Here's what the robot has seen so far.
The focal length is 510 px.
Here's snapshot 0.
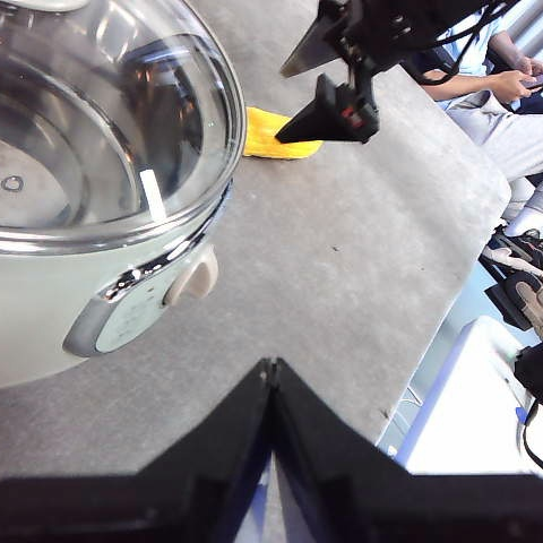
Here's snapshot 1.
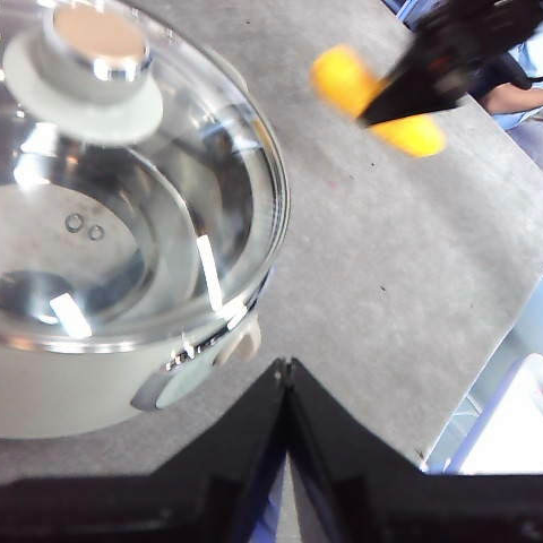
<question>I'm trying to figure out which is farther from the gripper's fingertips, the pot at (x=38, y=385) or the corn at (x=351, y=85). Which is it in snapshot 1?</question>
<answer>The corn.</answer>
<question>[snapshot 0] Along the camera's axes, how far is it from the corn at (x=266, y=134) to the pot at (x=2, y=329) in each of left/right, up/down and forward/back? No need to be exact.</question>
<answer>10 cm to the left / 15 cm down / 29 cm back.</answer>
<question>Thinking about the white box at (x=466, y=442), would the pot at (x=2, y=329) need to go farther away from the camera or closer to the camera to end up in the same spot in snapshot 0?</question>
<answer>Farther.</answer>
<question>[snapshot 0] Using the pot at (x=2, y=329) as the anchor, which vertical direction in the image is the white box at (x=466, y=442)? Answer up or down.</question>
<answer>Down.</answer>
